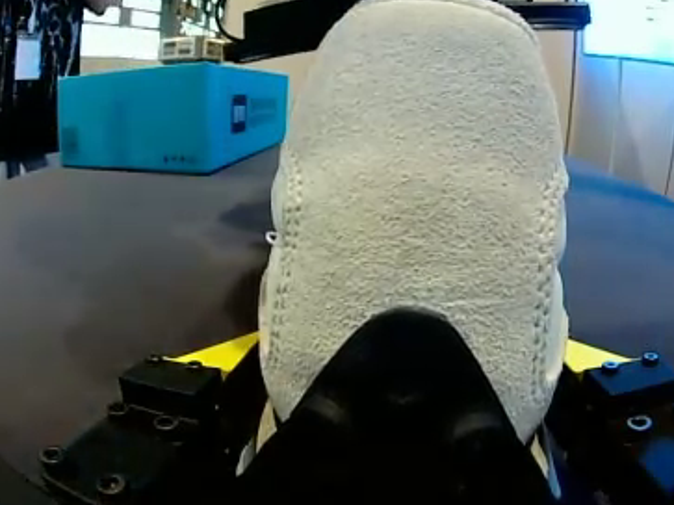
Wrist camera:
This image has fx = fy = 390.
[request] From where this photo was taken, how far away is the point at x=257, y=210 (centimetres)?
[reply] 35.2 centimetres
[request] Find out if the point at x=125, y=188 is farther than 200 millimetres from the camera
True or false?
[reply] True
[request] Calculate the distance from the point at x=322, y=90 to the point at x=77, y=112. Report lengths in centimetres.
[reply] 58.7 centimetres
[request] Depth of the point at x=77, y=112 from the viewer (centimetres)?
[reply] 47.8 centimetres
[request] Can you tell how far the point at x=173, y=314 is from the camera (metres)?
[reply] 0.188 metres
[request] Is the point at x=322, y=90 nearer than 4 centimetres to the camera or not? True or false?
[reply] False
